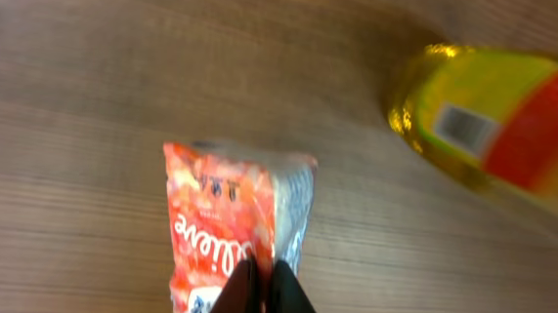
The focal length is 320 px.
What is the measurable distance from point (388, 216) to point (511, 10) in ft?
0.48

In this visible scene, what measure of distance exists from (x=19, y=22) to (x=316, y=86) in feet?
0.50

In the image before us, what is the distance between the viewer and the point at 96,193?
0.18m

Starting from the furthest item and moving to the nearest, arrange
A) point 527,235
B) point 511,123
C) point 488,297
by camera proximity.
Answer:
point 488,297 → point 527,235 → point 511,123

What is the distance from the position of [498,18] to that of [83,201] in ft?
0.88

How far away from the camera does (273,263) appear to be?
8.7cm

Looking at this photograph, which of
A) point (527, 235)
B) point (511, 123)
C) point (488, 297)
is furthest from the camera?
point (488, 297)

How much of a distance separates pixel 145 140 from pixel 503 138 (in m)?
0.17

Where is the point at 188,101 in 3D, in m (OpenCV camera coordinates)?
(-0.051, -0.030, 0.174)

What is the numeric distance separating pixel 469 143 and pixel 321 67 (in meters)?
0.08

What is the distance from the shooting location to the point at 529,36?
19.6 centimetres

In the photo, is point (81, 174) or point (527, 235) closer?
point (81, 174)

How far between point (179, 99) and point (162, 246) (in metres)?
0.10

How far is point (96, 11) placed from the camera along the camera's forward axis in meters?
0.15

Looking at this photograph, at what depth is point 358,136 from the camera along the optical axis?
203 mm

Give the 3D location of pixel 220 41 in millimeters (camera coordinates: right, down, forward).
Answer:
(-31, -60, 165)

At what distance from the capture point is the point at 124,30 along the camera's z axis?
0.15m

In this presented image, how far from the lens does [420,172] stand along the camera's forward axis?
0.732 feet

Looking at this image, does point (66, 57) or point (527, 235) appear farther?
point (527, 235)

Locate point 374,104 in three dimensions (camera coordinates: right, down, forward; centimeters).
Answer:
(5.8, -3.1, 19.6)

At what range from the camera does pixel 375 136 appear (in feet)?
0.67

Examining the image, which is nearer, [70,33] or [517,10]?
[70,33]

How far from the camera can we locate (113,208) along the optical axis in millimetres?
191
